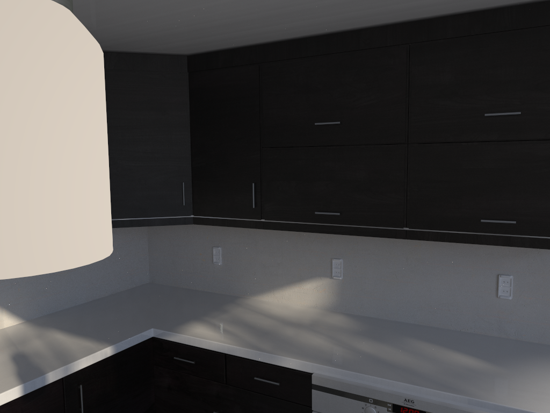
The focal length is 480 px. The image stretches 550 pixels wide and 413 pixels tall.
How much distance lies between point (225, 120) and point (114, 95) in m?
0.59

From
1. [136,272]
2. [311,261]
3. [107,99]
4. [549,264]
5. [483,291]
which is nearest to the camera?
[549,264]

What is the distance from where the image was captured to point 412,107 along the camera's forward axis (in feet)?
6.51

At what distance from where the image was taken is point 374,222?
212cm

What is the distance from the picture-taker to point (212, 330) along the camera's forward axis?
7.69 feet

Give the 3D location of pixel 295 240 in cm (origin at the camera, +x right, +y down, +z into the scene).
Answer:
(11, 15, 270)

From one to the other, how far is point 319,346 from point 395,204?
713mm

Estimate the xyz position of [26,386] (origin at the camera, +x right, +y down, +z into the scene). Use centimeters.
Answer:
(-95, 66, 181)

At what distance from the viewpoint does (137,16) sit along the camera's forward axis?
1874 mm

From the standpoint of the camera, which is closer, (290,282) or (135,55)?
(135,55)

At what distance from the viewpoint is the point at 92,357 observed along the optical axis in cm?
207

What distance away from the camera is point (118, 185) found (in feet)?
8.22

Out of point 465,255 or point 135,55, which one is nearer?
point 465,255

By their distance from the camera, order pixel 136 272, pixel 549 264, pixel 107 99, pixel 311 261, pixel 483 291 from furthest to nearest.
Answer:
pixel 136 272 > pixel 311 261 > pixel 107 99 > pixel 483 291 > pixel 549 264

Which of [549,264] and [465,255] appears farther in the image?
[465,255]

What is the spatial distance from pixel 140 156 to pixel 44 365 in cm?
111

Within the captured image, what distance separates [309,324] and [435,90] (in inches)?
49.7

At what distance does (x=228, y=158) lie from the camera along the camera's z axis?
2.47 meters

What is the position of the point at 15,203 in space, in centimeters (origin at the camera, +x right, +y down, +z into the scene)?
(-11, 0, 21)

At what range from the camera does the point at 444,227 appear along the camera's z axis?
197 centimetres

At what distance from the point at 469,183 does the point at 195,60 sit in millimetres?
1505

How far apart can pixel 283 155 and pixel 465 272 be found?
1036 mm

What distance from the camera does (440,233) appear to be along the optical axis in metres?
1.98
